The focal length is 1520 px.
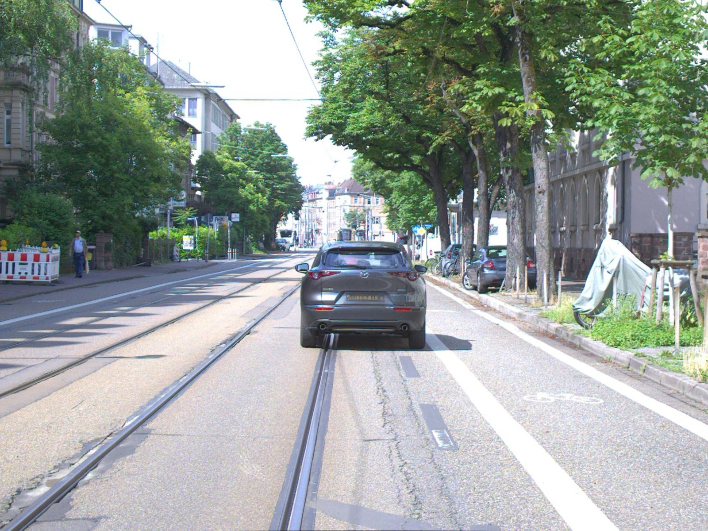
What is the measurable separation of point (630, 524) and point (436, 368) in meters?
10.0

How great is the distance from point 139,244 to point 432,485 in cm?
6884

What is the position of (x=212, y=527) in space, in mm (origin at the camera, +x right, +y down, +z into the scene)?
(-761, 1398, 8145)

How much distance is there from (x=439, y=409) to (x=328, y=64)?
45.3 m

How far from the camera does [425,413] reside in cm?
1370

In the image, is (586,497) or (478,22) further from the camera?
(478,22)

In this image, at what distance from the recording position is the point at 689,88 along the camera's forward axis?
22.2 meters

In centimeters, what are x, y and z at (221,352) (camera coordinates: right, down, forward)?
(-183, 119, 2097)

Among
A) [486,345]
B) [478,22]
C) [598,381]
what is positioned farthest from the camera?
[478,22]

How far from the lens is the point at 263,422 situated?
42.0 ft

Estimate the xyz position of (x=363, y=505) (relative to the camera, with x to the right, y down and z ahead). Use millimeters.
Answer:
(55, 1395, 8856)

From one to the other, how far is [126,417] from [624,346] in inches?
396

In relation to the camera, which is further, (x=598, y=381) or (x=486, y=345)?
(x=486, y=345)

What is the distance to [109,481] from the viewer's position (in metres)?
9.62

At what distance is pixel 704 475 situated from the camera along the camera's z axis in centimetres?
1044

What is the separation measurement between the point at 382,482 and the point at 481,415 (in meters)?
4.00

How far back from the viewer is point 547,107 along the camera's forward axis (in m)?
34.5

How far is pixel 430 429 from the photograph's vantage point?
12.5 m

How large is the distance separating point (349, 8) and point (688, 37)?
19.4 m

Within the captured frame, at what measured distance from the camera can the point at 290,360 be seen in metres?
19.4

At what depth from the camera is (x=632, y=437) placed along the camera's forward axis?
12389 mm

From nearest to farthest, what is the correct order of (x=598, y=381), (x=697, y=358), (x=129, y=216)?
1. (x=598, y=381)
2. (x=697, y=358)
3. (x=129, y=216)

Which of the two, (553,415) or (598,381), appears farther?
(598,381)
